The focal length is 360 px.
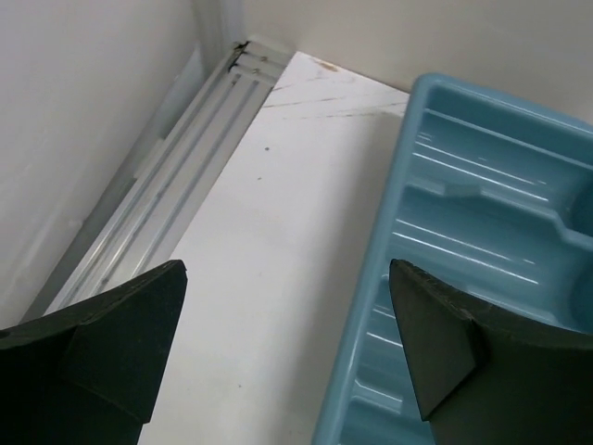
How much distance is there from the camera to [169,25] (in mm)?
500

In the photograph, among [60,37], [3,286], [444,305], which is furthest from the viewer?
[3,286]

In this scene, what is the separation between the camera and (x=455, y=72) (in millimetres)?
503

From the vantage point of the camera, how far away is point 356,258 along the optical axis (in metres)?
0.44

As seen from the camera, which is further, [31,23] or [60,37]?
[60,37]

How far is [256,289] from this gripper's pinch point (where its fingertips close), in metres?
0.27

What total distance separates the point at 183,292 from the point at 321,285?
0.926 ft

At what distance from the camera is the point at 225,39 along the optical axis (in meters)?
0.60

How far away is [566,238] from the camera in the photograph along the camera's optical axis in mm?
428

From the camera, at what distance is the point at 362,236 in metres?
0.45

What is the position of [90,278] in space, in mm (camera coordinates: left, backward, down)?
(245, -421, 60)

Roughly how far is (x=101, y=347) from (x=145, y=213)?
398mm

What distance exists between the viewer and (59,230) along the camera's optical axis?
44.7 cm

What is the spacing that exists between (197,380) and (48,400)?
1.067ft

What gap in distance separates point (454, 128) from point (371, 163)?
0.12 meters

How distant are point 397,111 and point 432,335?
0.49m

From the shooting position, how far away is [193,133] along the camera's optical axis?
511 mm

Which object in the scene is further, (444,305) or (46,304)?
(46,304)

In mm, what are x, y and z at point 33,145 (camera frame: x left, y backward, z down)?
(261, -353, -81)

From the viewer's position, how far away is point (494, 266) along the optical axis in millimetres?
441

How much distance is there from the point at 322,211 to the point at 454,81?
232 mm

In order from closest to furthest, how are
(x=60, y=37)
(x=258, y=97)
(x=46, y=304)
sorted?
(x=60, y=37), (x=46, y=304), (x=258, y=97)

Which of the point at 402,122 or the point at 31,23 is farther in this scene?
the point at 402,122

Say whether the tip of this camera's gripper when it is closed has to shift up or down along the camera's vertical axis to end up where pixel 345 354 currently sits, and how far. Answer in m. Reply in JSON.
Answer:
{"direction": "down", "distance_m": 0.091}

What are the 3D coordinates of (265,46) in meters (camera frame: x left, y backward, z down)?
(0.054, -0.580, -0.291)

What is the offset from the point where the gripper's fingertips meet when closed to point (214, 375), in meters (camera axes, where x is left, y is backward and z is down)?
(0.081, -0.220, 0.135)

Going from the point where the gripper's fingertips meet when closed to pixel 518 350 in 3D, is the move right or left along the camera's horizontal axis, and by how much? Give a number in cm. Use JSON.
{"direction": "right", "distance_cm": 4.3}
